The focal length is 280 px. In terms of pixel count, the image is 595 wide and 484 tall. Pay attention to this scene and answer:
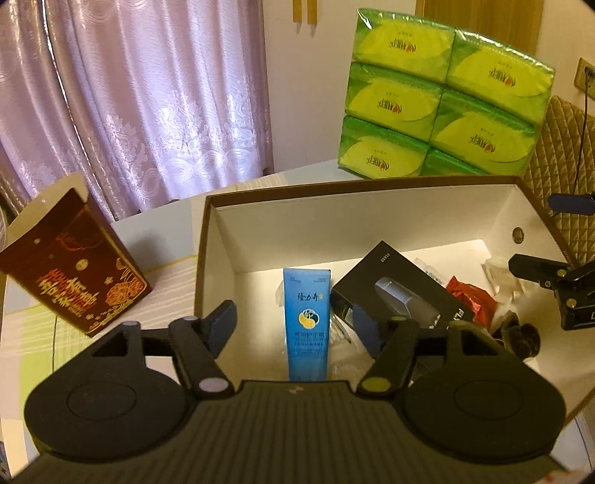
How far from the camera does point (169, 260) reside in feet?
1.056

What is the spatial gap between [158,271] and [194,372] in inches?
11.19

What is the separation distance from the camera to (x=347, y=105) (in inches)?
14.16

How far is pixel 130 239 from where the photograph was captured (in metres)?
0.343

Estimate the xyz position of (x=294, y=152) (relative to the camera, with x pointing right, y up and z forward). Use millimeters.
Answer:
(-5, 342, 1073)

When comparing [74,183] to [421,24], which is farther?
[421,24]

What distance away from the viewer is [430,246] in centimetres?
32.3

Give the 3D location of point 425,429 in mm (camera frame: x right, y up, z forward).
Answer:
(27, -39, 42)

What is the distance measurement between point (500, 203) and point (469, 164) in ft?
0.212

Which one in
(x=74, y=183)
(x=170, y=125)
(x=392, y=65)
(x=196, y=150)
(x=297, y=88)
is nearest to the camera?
(x=74, y=183)

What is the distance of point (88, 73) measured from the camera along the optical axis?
0.695 metres

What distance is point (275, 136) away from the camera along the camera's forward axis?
3.959ft

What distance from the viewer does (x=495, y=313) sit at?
232mm

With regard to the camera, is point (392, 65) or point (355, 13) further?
point (355, 13)

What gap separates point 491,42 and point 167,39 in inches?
41.54

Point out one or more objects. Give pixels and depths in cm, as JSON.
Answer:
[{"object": "open cardboard box", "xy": [357, 220], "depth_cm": 26.4}, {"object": "dark red gift carton", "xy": [71, 279], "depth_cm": 18.5}, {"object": "matte black rectangular carton", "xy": [405, 294], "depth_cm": 23.7}]

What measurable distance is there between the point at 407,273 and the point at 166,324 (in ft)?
0.838

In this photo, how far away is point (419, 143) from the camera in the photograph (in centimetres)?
32.5
